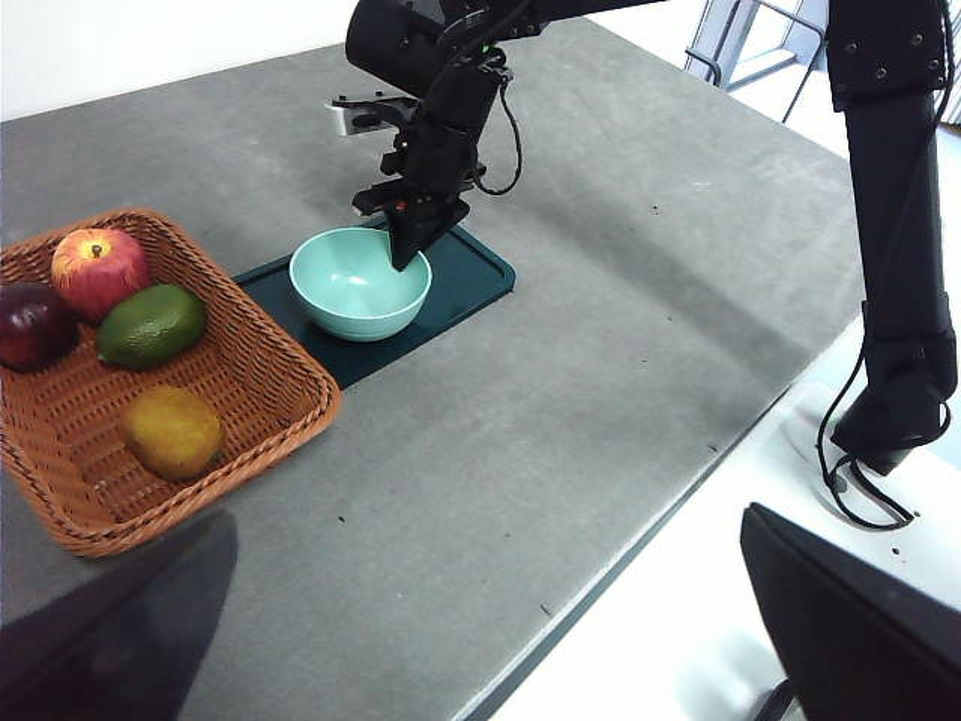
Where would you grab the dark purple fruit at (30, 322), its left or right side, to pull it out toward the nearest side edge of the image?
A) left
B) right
A) left

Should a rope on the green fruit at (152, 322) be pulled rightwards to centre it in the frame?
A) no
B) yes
B) yes

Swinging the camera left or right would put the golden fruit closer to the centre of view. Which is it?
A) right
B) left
B) left

